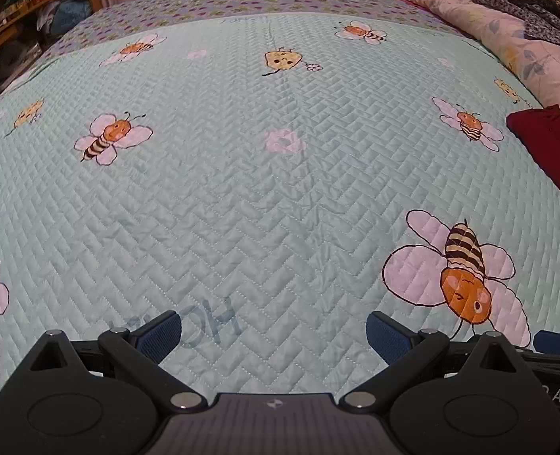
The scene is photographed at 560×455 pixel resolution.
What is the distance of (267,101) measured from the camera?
0.413 meters

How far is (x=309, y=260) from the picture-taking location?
0.269 m

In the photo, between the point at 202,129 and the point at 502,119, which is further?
the point at 502,119

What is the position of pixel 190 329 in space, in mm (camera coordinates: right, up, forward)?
(-75, -84, 230)

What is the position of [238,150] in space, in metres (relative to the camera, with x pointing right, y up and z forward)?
(-0.050, 0.094, 0.348)

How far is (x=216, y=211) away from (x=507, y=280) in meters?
0.328

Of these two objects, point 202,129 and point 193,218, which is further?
point 202,129

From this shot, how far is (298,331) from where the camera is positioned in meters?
0.232

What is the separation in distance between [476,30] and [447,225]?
0.956 metres

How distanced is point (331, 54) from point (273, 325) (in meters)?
0.533

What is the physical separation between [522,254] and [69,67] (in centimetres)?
104.2

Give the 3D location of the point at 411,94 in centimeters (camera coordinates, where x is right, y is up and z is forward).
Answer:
(22.9, 23.5, 44.7)

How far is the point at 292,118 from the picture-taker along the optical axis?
38.7cm

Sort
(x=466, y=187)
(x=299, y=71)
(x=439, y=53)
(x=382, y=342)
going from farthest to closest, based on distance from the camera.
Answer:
(x=439, y=53) → (x=299, y=71) → (x=466, y=187) → (x=382, y=342)

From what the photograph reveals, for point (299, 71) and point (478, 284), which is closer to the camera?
point (478, 284)

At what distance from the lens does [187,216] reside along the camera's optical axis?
0.961 ft

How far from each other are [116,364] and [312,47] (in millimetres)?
645

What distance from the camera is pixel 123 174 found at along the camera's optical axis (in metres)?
0.328

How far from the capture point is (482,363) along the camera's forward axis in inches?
2.72

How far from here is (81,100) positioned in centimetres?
45.5

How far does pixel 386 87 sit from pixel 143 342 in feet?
1.692

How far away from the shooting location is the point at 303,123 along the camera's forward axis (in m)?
0.380

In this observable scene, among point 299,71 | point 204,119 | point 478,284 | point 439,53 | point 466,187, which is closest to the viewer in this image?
point 478,284
